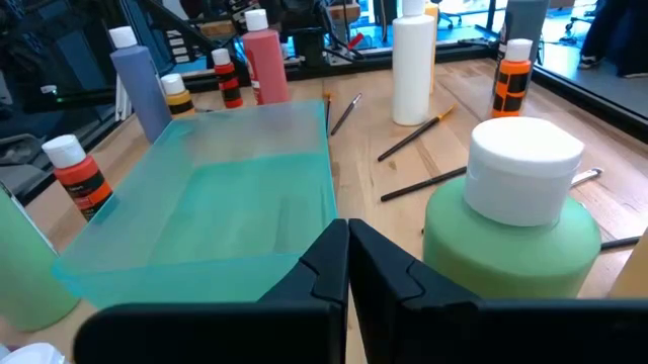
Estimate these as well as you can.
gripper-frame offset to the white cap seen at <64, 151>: 24.1 centimeters left; 2.4 centimeters down; 18.5 centimeters forward
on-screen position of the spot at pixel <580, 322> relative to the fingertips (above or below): below
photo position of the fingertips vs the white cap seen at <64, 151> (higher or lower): lower
